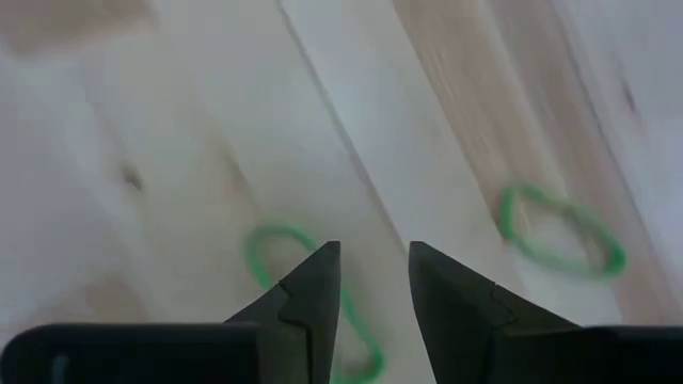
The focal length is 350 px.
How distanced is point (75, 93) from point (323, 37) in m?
0.091

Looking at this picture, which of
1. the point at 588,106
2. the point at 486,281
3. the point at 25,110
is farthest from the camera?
the point at 588,106

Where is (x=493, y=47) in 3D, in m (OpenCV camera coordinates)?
(0.069, -0.067, 0.158)

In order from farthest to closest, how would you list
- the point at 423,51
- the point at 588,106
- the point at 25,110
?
the point at 588,106
the point at 423,51
the point at 25,110

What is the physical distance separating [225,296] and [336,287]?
57 millimetres

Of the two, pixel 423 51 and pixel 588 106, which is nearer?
pixel 423 51

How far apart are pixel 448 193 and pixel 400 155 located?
0.028 metres

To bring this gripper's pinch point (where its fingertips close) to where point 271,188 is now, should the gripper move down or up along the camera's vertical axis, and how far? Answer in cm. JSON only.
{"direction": "up", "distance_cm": 2.1}

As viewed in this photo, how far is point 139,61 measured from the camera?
4.78 inches

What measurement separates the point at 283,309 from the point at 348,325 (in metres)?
0.084

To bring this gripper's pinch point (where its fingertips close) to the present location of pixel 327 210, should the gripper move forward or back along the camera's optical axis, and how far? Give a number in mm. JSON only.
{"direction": "forward", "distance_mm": 29}

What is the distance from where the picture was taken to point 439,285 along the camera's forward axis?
3.16 inches

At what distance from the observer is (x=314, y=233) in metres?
0.136

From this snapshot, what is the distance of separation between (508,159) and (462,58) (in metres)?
0.051

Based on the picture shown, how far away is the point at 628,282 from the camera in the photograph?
0.177 m

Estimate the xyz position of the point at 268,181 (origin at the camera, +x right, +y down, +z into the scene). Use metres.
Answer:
(-0.028, -0.005, 0.132)

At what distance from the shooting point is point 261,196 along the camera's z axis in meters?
0.131

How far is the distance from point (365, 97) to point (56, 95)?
10.9 cm

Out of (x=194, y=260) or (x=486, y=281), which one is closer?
(x=486, y=281)

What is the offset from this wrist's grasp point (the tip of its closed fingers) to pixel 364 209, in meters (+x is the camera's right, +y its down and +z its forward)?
(-0.002, -0.012, 0.032)

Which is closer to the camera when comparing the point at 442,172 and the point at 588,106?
the point at 442,172

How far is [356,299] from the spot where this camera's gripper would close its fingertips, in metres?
0.040

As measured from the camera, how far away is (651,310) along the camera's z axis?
0.180 m

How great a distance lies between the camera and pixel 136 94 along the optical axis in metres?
0.121

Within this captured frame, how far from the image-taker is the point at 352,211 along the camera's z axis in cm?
14.0

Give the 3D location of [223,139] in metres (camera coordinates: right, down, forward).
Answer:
(-0.044, -0.020, 0.128)

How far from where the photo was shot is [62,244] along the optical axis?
11.5 cm
